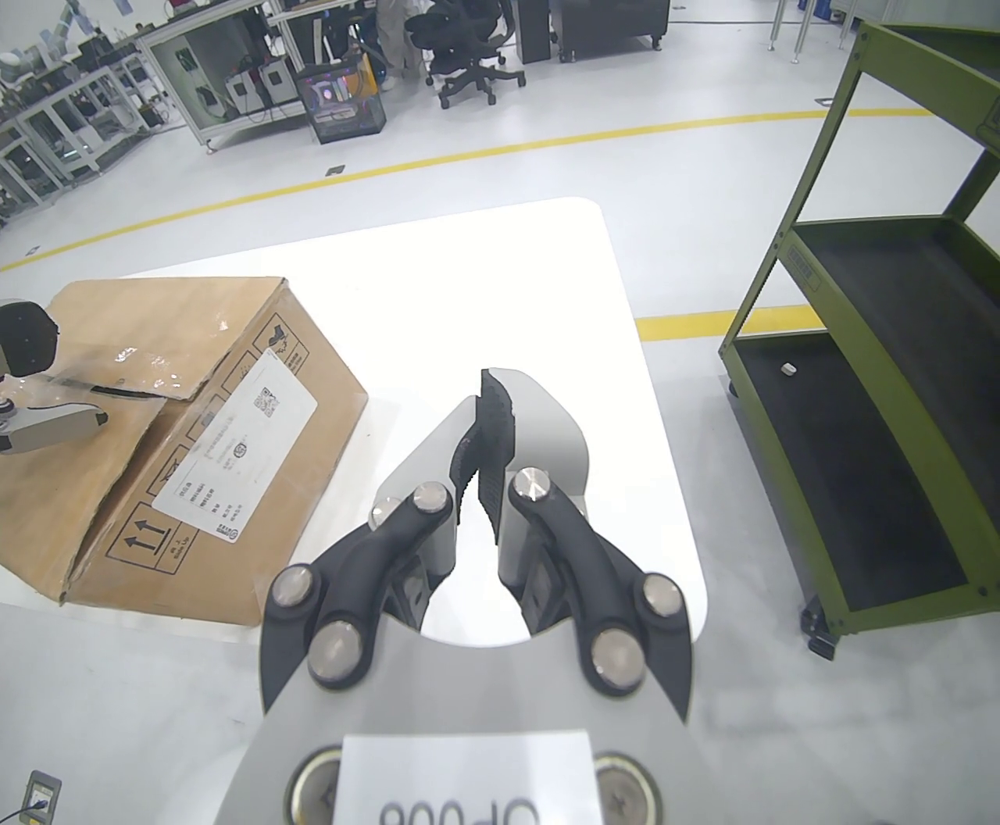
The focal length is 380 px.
Question: Is the cardboard box at (220, 387) sitting left or right of the green metal shelf cart at (880, 442) in the photo?
Answer: left

Question: For the green metal shelf cart at (880, 442) to end up at the white label at (220, 482), does it shift right or left?
Answer: left

Question: Relative to the white label at (220, 482), is the green metal shelf cart at (880, 442) farther from or closer to the camera?
Answer: farther

Question: So to get the cardboard box at (220, 387) to the green metal shelf cart at (880, 442), are we moving it closer to the camera or farther from the camera?
Answer: farther

